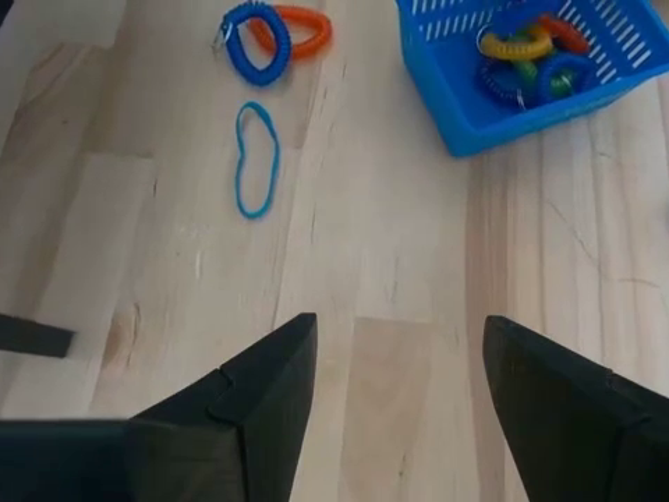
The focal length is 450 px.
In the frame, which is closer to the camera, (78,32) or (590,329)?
(590,329)

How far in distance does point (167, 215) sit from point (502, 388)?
0.792ft

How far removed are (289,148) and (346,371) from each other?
0.146m

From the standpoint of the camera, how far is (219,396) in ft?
0.216

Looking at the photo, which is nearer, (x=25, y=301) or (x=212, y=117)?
(x=25, y=301)

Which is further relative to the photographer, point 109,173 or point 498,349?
point 109,173

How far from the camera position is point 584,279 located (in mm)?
277

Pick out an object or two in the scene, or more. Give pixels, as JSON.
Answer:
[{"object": "thin blue band", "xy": [255, 158]}]

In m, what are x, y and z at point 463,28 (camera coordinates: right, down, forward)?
(0.094, -0.162, 0.323)

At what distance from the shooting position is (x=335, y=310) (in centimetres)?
26.9

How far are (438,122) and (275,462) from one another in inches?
10.36

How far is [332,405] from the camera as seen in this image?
0.833 feet

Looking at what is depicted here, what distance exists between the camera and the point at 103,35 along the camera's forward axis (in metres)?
0.321

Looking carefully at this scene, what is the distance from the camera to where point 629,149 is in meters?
0.304

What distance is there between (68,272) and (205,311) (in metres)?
0.083

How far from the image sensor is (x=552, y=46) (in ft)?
0.988

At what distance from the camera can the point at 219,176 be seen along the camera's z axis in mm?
292

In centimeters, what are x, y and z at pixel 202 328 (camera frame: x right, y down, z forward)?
(-7.5, 4.4, 26.5)
